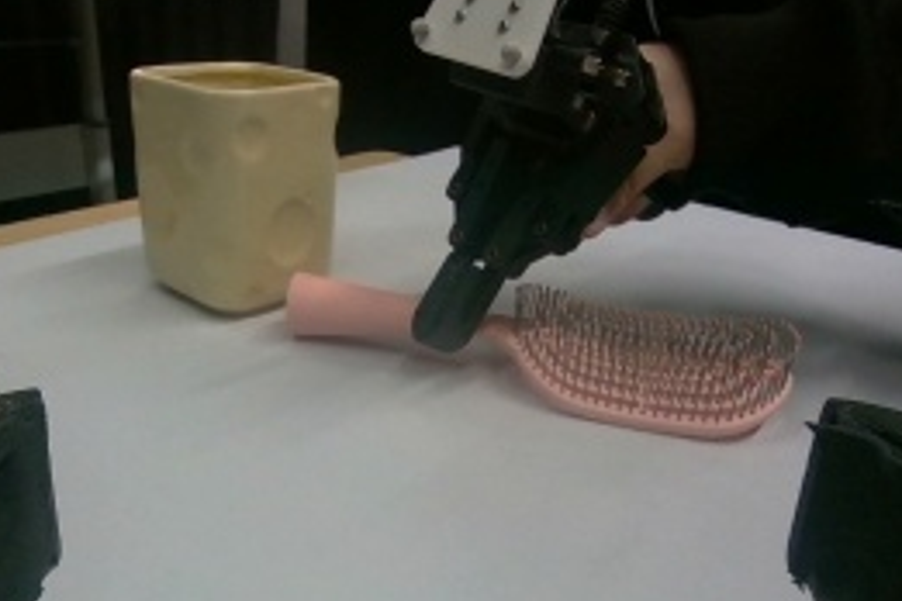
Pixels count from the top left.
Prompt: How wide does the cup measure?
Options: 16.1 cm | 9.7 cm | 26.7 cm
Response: 9.7 cm

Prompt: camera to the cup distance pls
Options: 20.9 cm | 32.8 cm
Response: 32.8 cm

